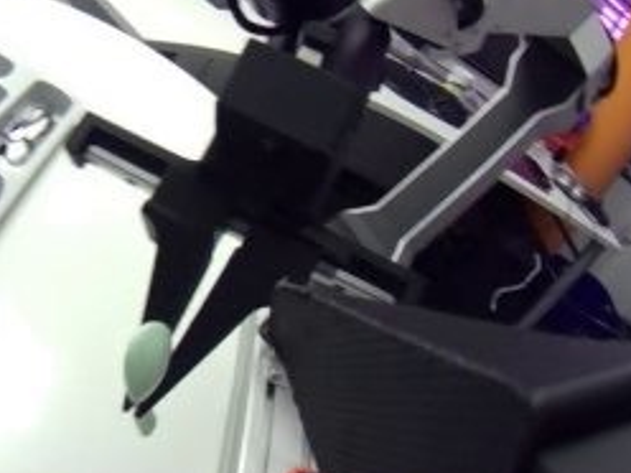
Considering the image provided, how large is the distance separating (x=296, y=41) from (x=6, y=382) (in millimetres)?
335

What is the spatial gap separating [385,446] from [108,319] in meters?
0.458

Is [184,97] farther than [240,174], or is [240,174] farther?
[184,97]

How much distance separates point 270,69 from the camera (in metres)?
0.177

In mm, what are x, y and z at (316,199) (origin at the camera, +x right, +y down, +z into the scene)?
(1, -14, 220)

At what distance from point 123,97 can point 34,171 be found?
280mm

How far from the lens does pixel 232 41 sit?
3.853ft

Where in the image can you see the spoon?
(146, 362)

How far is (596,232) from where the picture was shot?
5.545 feet

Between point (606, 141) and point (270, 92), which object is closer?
point (270, 92)

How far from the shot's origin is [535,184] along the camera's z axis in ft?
5.397

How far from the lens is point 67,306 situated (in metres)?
0.469

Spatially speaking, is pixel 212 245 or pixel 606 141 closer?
pixel 212 245

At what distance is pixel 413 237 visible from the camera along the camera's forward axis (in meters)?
0.488

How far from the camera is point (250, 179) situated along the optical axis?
0.212 meters

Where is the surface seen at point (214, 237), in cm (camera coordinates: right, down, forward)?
(-3.8, 0.1, 21.7)

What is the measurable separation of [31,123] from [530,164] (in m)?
1.573

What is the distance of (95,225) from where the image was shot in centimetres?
56.0
